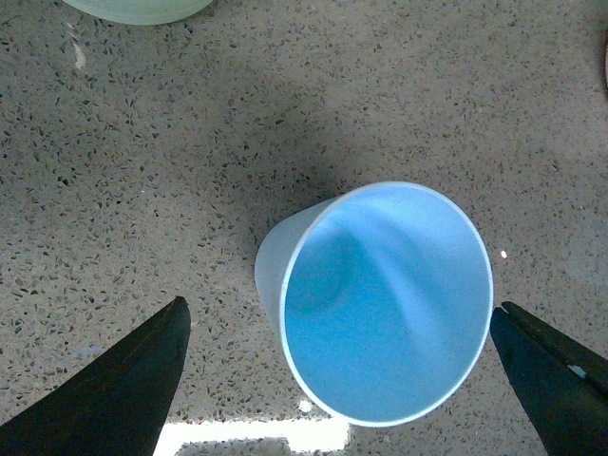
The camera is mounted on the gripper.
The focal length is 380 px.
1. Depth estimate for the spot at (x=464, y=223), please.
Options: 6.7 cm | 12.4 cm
12.4 cm
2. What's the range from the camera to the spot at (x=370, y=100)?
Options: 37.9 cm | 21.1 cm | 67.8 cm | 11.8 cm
21.1 cm
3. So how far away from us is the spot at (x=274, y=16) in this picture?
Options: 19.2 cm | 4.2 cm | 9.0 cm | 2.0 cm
19.2 cm
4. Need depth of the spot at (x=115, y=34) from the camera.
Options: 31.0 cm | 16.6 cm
16.6 cm
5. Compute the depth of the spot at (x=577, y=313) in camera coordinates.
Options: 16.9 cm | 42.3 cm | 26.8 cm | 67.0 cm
26.8 cm
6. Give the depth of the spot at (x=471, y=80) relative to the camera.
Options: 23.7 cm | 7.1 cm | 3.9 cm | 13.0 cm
23.7 cm
